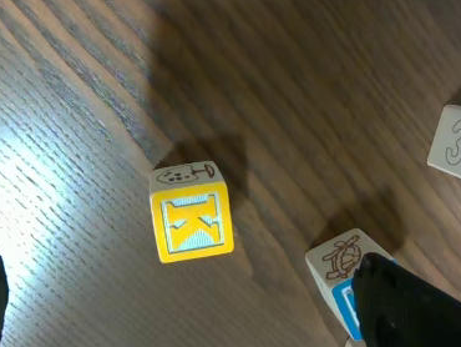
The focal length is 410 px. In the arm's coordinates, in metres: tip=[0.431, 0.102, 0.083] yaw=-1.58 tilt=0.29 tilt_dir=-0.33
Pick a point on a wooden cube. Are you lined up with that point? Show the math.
Wooden cube: pixel (190, 200)
Going straight down, the gripper lands at: (159, 195)
Error right in the picture ~ 0.011 m
Error up in the picture ~ -0.002 m
Picture right, in the arm's axes = (cos(yaw), sin(yaw)) = (cos(-1.58), sin(-1.58)) = (-0.009, -1.000)
Picture up, in the arm's axes = (-sin(yaw), cos(yaw)) = (1.000, -0.009)
Move = error right * picture right + error up * picture up = 0.011 * (-0.009, -1.000) + (-0.002) * (1.000, -0.009) = (-0.002, -0.011) m
Goal = tip + move = (0.431, 0.102) + (-0.002, -0.011) = (0.429, 0.091) m
Length of the move = sqrt((-0.002)**2 + (-0.011)**2) = 0.011 m
Lined up (within 0.02 m)? 0.011 < 0.02, so yes
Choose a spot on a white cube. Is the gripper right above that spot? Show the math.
White cube: pixel (333, 259)
Going straight down, the gripper lands at: (159, 195)
Error right in the picture ~ 0.079 m
Error up in the picture ~ -0.037 m
Picture right, in the arm's axes = (cos(yaw), sin(yaw)) = (cos(-1.58), sin(-1.58)) = (-0.009, -1.000)
Picture up, in the arm's axes = (-sin(yaw), cos(yaw)) = (1.000, -0.009)
Move = error right * picture right + error up * picture up = 0.079 * (-0.009, -1.000) + (-0.037) * (1.000, -0.009) = (-0.038, -0.079) m
Goal = tip + move = (0.431, 0.102) + (-0.038, -0.079) = (0.393, 0.023) m
Length of the move = sqrt((-0.038)**2 + (-0.079)**2) = 0.088 m
Lined up (within 0.02 m)? 0.088 >= 0.02, so no
